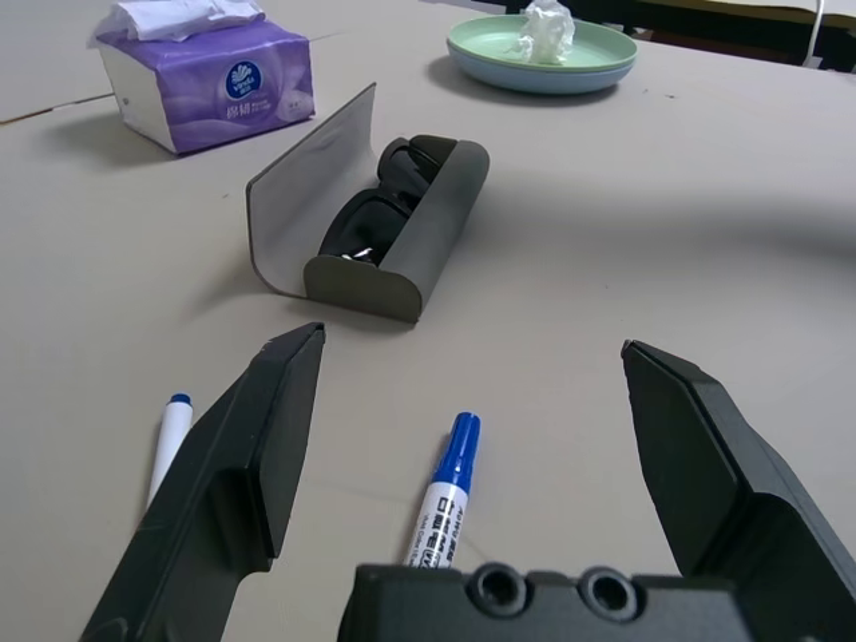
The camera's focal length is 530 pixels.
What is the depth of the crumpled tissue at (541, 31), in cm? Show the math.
Real size ~ 5.1 cm
Edge pixels: (523, 28), (572, 38)
Apparent size = sqrt((572 - 523)**2 + (38 - 28)**2) = 50 px
Distance = focal length * real size / apparent size = 530 * 5.1 / 50 = 54.1 cm
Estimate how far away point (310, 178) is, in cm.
28.8
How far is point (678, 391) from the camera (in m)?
0.100
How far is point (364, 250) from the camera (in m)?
0.263
